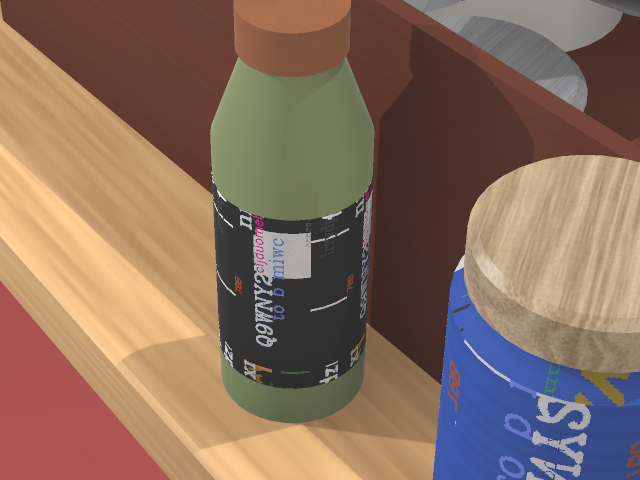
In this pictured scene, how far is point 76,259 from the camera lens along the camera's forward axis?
50.3 cm

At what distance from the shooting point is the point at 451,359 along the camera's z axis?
0.320m

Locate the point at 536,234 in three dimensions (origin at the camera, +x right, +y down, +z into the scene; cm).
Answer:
(4.4, -0.1, 30.4)

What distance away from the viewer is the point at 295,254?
0.404 m

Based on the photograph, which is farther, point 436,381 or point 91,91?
point 91,91

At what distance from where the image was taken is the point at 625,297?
0.290m

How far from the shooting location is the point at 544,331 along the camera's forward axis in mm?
290

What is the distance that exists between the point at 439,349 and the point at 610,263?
16.0 centimetres

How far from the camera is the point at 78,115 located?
567mm

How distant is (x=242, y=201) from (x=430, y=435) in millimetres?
99

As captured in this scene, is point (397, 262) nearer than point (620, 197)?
No

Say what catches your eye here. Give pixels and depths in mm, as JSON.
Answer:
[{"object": "bottle", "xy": [292, 212], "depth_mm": 394}]

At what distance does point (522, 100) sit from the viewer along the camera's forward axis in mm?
373

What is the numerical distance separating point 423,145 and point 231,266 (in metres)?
0.064

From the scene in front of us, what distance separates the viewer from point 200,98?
0.508 m

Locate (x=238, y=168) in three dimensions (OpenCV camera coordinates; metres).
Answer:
(-0.021, -0.019, 0.391)

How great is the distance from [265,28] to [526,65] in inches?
7.18

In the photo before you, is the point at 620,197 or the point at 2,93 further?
the point at 2,93
